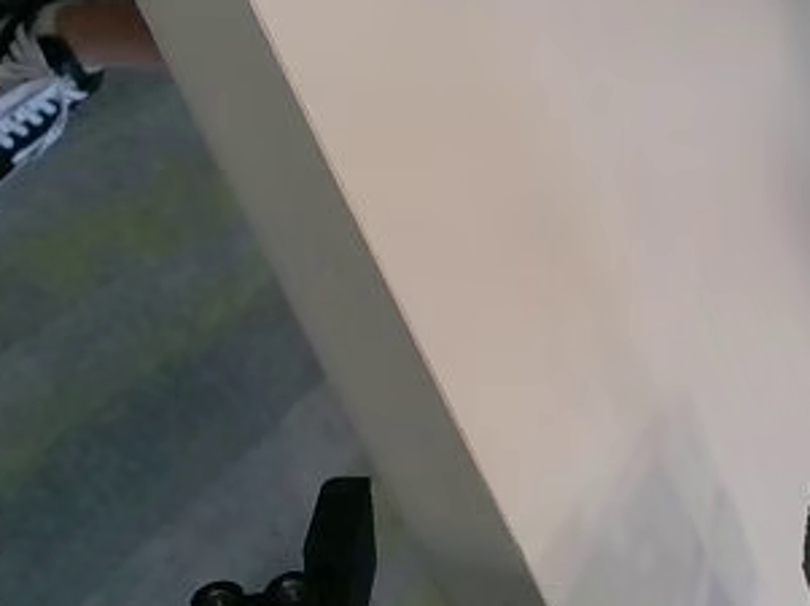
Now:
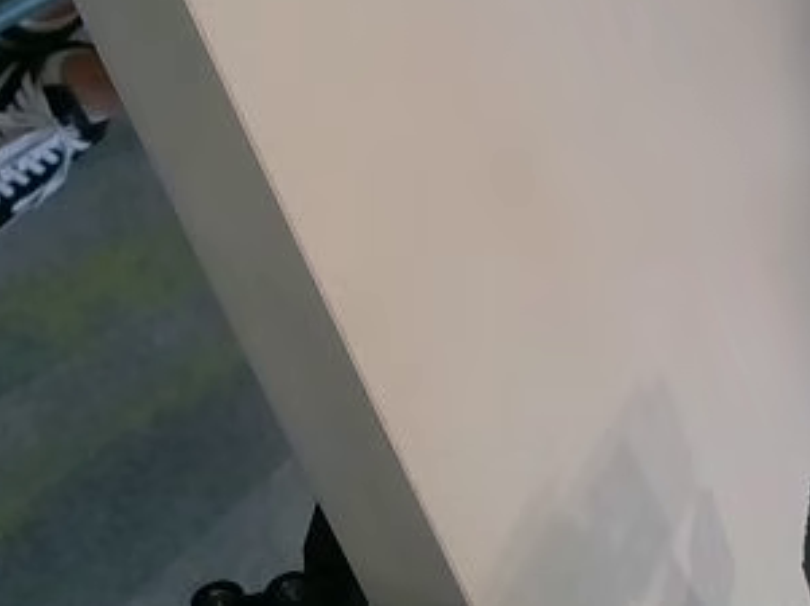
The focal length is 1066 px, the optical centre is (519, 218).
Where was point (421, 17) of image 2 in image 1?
out of view
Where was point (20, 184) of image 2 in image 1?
[19, 135]
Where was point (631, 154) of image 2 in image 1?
[599, 5]
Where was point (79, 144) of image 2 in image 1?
[75, 94]
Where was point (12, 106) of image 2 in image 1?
[7, 57]
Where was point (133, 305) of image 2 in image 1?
[136, 255]
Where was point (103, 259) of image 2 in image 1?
[105, 211]
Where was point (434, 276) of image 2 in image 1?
[404, 81]
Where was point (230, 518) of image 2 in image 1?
[241, 461]
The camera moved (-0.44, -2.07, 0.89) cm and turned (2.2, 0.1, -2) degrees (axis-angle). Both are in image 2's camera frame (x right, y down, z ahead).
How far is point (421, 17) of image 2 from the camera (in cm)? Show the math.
Match in image 1: out of view, so can't triangulate
Depth by eye ≈ 14.7 cm
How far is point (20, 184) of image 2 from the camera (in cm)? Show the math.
Match in image 1: (19, 135)
Lens distortion: small
Corrected for the turn = (19, 135) rotated by (-2.2, -0.1, 2) degrees = (20, 159)
Shift in y = 159 - 184 = -25 px
Pixels from centre = 159 - 218 = -59 px
Depth = (focal length · move down - pixels from centre · move ahead) / shift = (1066 · (-2.07) - (-59) · 0.89) / (-25) = (-2206.62 - (-52.51)) / (-25) = -2154.11 / (-25) = 86.2 cm
